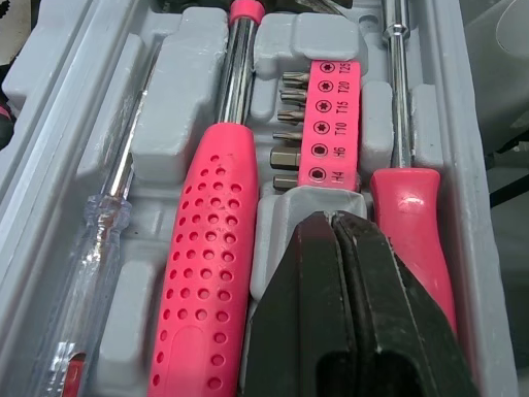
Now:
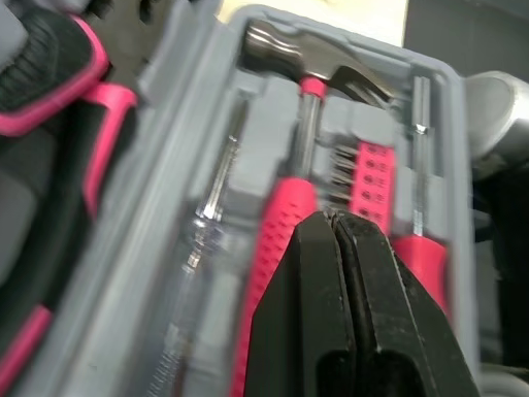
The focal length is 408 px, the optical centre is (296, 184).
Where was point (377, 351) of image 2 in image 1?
on the gripper
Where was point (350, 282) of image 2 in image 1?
on the gripper
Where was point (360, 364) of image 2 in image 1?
on the gripper
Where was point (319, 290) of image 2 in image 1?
on the gripper
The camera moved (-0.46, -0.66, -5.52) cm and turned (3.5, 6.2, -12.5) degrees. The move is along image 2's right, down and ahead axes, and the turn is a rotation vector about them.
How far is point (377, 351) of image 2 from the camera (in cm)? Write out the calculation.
Same point in image 1: it moves with the camera, so can't triangulate
Estimated depth ≈ 5.5 cm
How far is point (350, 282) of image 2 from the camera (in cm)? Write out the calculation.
Same point in image 1: it moves with the camera, so can't triangulate
Estimated depth ≈ 6.7 cm
